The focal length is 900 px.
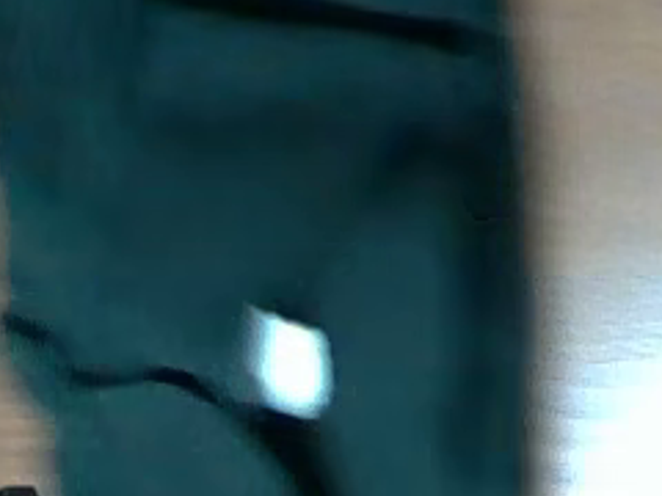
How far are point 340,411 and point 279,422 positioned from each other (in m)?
0.016

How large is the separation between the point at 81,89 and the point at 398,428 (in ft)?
0.404

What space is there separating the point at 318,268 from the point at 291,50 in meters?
0.054

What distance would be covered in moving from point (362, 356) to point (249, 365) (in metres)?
0.029

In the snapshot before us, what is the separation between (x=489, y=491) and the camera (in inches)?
9.47

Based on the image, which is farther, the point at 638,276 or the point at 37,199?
the point at 37,199

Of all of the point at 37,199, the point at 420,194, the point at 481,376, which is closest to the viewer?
the point at 420,194

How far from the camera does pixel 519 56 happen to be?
0.737ft

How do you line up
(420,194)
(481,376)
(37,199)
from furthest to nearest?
(37,199) > (481,376) > (420,194)

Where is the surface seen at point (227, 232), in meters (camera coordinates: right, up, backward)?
(-0.024, 0.004, -0.228)

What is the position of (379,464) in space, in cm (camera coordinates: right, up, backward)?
(1.3, -5.6, -23.2)

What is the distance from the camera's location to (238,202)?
226 millimetres

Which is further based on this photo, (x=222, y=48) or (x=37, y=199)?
(x=37, y=199)

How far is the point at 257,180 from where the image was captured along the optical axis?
0.223 m

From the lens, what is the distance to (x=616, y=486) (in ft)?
0.744

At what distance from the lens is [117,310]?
0.248 m

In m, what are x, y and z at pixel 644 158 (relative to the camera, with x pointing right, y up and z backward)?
(0.076, 0.022, -0.209)

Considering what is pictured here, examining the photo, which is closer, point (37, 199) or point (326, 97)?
point (326, 97)

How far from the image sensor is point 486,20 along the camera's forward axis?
22.6 centimetres

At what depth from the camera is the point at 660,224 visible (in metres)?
0.209

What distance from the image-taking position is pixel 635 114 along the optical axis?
0.209m

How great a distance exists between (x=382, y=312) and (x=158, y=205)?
64 millimetres
